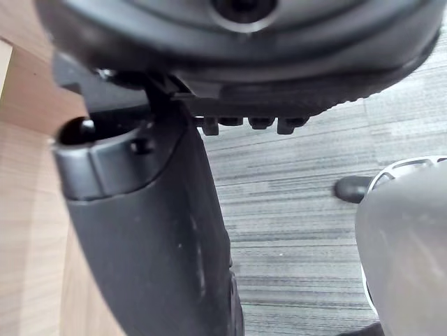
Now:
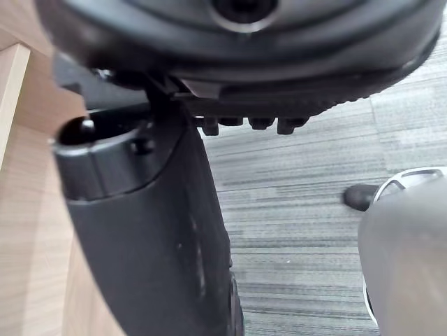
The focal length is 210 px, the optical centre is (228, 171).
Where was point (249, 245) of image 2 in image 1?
[243, 239]
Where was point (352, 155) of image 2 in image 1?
[343, 148]
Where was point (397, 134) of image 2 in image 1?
[388, 126]
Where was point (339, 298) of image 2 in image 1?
[330, 289]
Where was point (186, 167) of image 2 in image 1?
on the gripper
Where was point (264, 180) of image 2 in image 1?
[256, 175]
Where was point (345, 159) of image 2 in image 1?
[336, 152]
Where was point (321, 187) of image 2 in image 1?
[313, 180]
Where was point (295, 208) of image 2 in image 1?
[288, 202]
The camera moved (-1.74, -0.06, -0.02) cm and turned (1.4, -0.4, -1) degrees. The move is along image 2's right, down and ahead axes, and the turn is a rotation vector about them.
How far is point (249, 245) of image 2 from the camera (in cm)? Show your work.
In image 1: (243, 239)
Lens distortion: small
With the camera's turn undone = (243, 239) rotated by (-1.4, 0.4, 1) degrees = (243, 245)
Disparity in x = 243 − 249 = -6 px, too small to triangulate
Estimated depth ≈ 59.9 cm
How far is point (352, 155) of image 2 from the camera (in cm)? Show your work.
In image 1: (343, 148)
Lens distortion: small
With the camera's turn undone = (343, 148) rotated by (-1.4, 0.4, 1) degrees = (345, 155)
Disparity in x = 345 − 352 = -7 px, too small to triangulate
Estimated depth ≈ 55.7 cm
